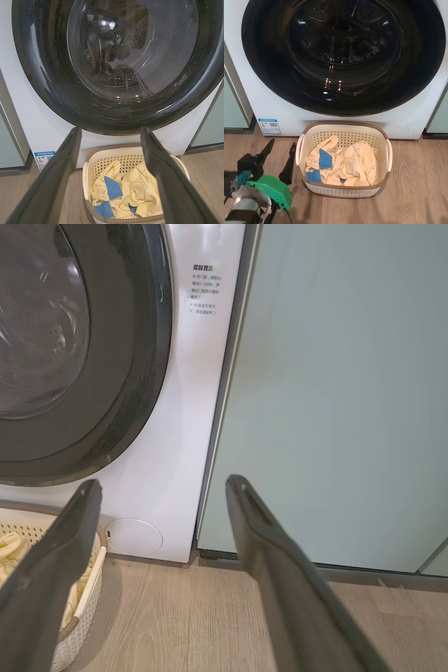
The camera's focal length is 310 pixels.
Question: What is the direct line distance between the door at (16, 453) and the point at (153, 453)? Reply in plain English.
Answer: 19.3 cm or so.

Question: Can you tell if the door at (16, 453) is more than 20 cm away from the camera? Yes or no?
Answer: yes

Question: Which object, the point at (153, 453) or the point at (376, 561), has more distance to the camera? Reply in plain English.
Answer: The point at (376, 561) is further.

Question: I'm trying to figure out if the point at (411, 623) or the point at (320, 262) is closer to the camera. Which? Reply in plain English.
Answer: The point at (320, 262) is the nearer one.

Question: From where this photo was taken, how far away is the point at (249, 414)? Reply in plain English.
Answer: Approximately 40.3 cm.

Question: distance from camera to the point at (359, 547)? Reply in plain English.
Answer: The point at (359, 547) sits about 57.3 cm away.

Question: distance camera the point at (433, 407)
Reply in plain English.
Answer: The depth is 41.7 cm.

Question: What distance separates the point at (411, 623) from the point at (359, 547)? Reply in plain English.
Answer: About 20.5 cm.

